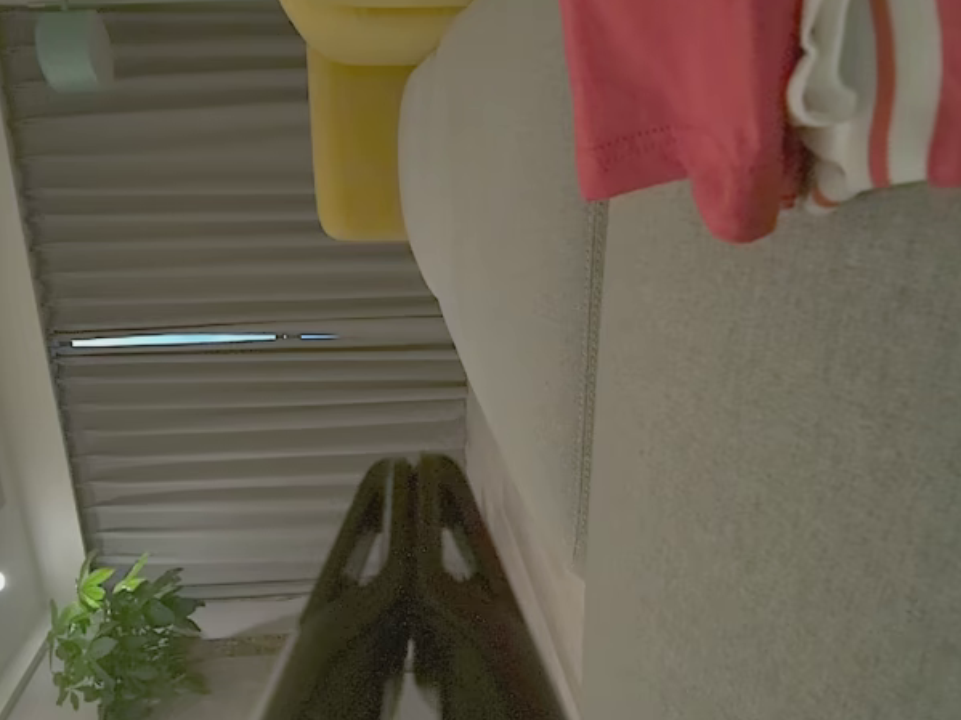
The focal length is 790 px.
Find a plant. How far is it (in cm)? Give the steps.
Location: (122, 632)
Edge pixels: (51, 663), (188, 649)
Size in the image = sqrt((188 - 51)^2 + (663 - 649)^2) = 138 px
Actual size: about 57.9 cm
Depth = focal length * actual size / size in the image = 790 * 57.9 / 138 = 331.5 cm
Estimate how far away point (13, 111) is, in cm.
342.1
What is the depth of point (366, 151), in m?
2.689
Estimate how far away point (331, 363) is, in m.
3.893
